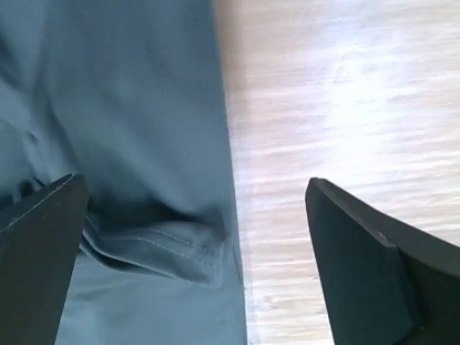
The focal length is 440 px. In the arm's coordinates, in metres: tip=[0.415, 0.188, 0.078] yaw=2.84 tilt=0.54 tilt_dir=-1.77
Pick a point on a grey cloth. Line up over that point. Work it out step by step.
Grey cloth: at (30, 43)
Going straight down, the gripper lands at: (203, 127)
Error right in the image: about -0.080 m
Error up in the image: about 0.039 m
Image right, in the arm's axes = (cos(yaw), sin(yaw)) = (cos(2.84), sin(2.84)) = (-0.955, 0.297)
Image up, in the arm's axes = (-sin(yaw), cos(yaw)) = (-0.297, -0.955)
Move = error right * image right + error up * image up = -0.080 * (-0.955, 0.297) + 0.039 * (-0.297, -0.955) = (0.065, -0.061) m
Goal = tip + move = (0.415, 0.188) + (0.065, -0.061) = (0.480, 0.127) m
Length of the move = sqrt(0.065^2 + (-0.061)^2) = 0.089 m
Lined up already (within 0.02 m)? 0.089 >= 0.02, so no
